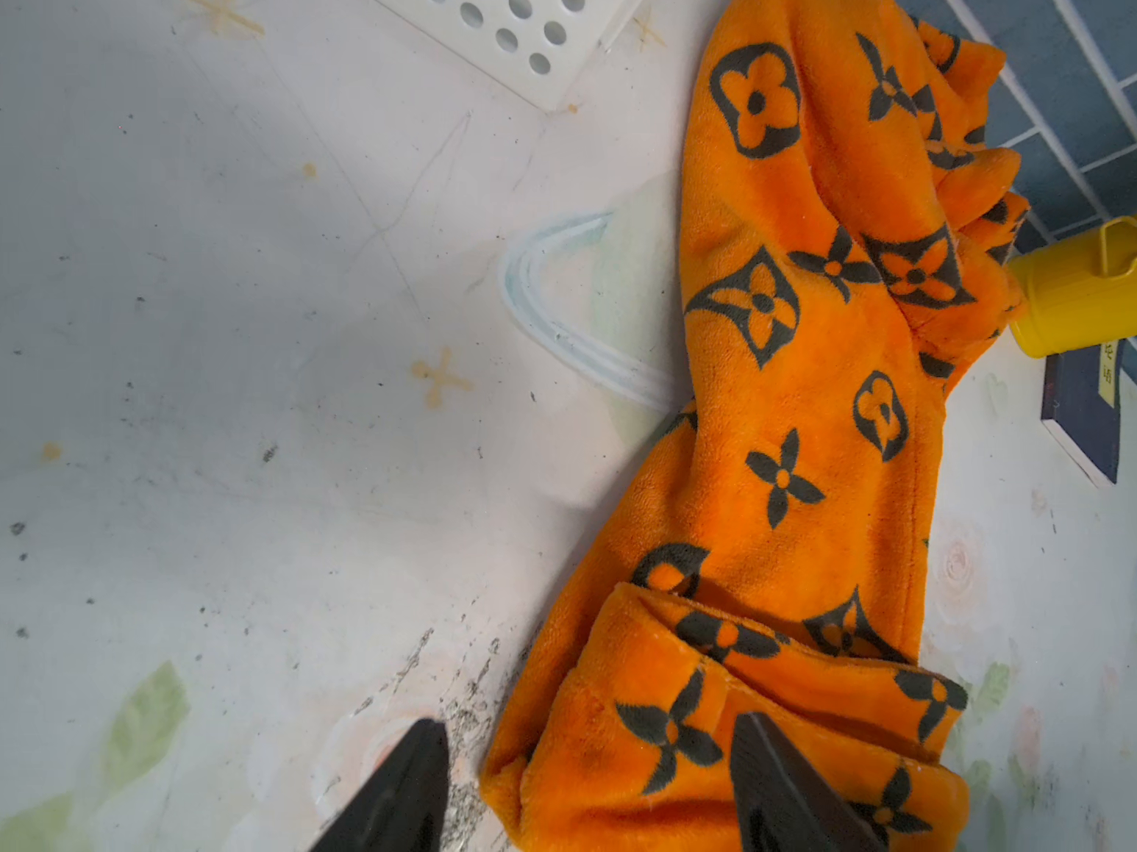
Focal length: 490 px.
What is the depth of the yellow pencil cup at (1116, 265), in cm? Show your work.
Real span ~ 8.6 cm
Edges: (1106, 223), (1133, 335)
Span in pixels = sqrt((1133 - 1106)**2 + (335 - 223)**2) = 115 px
Depth = focal length * real span / span in pixels = 490 * 8.6 / 115 = 36.6 cm
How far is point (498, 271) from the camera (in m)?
0.208
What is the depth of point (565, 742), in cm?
17.0
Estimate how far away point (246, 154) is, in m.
0.168
